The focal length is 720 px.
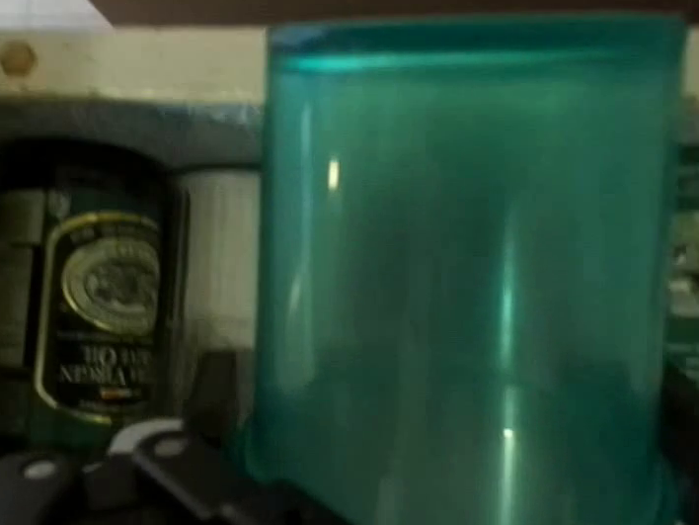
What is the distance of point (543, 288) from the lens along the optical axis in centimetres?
13.7

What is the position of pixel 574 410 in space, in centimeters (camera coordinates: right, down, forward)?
(4.1, 2.8, 13.7)

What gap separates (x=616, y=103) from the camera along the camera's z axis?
0.139 m

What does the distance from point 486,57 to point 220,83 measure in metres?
0.111

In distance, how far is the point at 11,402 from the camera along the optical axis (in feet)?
0.805

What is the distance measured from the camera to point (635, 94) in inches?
5.47

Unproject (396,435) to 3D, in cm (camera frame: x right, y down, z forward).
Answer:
(0.9, 3.3, 13.7)

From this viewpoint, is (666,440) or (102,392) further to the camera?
(102,392)

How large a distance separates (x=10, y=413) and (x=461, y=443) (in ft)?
0.587

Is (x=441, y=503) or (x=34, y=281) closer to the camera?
(x=441, y=503)

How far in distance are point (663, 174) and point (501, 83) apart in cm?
3.5

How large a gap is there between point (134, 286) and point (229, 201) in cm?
5.3

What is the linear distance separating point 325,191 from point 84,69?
12.6 cm

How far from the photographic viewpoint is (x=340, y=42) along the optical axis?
0.458 feet

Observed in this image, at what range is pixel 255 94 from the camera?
8.90 inches

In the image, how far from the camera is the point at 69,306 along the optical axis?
0.251 meters

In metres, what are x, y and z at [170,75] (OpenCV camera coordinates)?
(-0.056, -0.058, 0.225)

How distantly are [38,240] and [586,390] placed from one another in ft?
0.645

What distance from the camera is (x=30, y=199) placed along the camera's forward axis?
257mm

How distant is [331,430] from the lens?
139 millimetres

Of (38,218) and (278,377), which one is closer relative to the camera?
(278,377)
